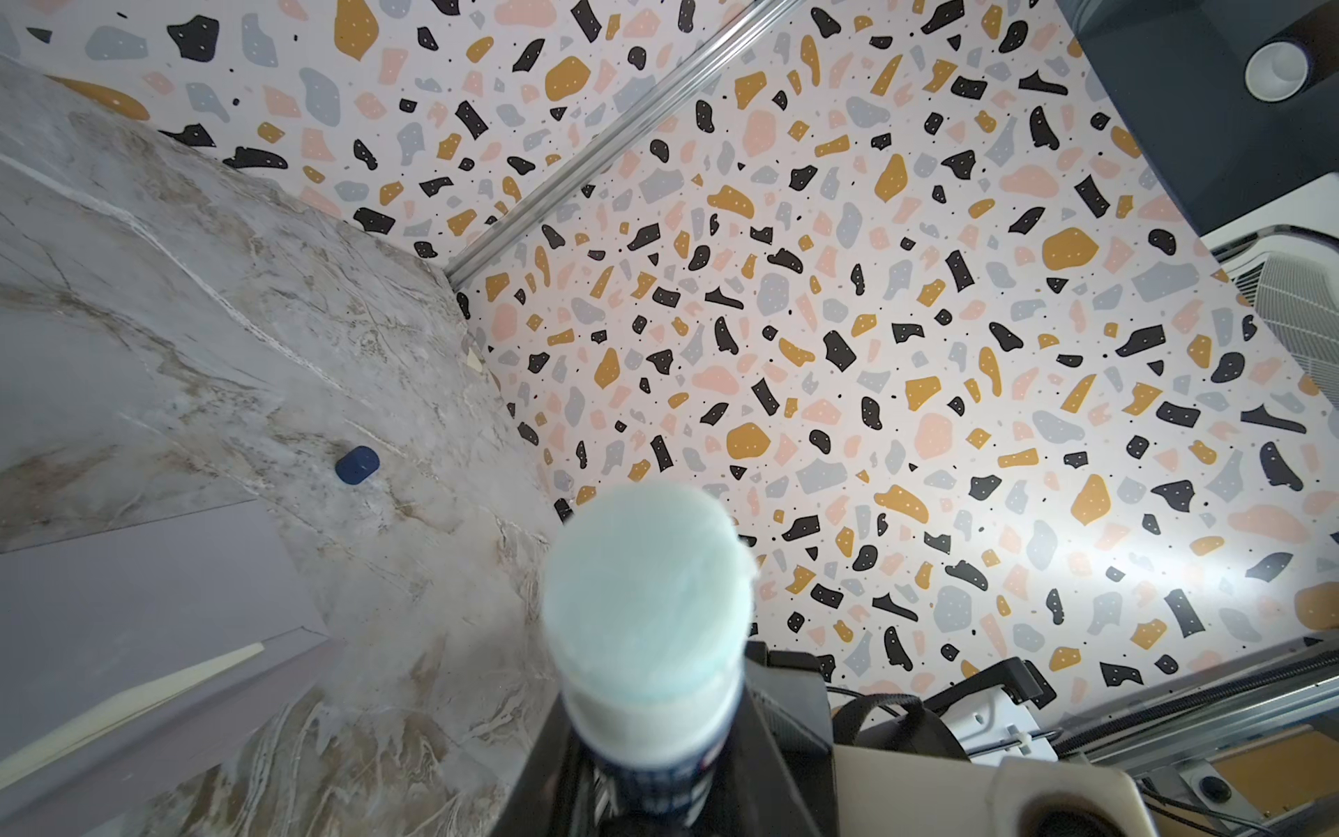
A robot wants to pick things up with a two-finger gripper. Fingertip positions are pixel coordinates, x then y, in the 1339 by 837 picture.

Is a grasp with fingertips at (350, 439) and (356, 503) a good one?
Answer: Yes

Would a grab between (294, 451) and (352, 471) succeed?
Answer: No

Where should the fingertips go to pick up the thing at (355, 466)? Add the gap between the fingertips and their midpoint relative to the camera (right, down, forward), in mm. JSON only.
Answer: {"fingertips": [[333, 448], [371, 490]], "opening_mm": 46, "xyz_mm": [-277, 24, 423]}

